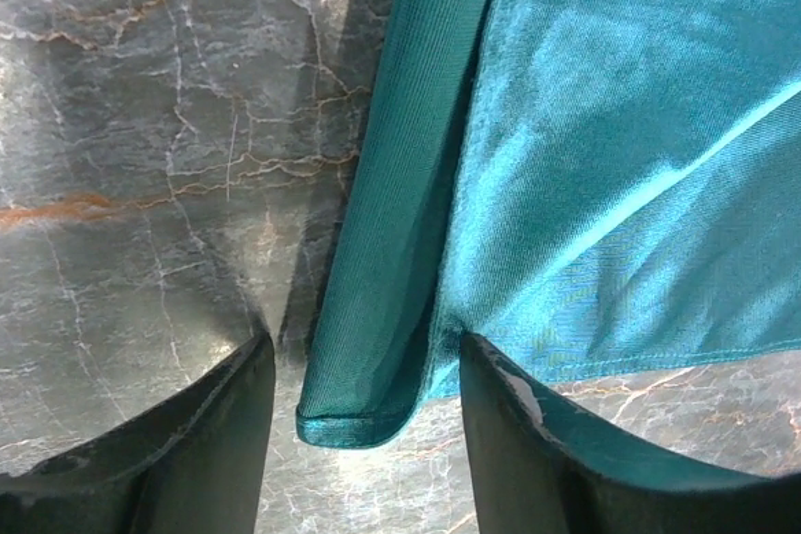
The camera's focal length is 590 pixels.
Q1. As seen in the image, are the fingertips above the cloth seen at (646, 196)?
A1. No.

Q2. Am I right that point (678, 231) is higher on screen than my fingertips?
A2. Yes.

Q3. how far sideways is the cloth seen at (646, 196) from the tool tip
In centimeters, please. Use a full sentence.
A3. The lateral move that lines the hand up with the cloth is 7.0 centimeters right.

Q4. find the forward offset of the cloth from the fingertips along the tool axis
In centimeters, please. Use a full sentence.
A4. Depth-wise, along the approach, the cloth lies in front of the fingers by 2.7 centimeters.

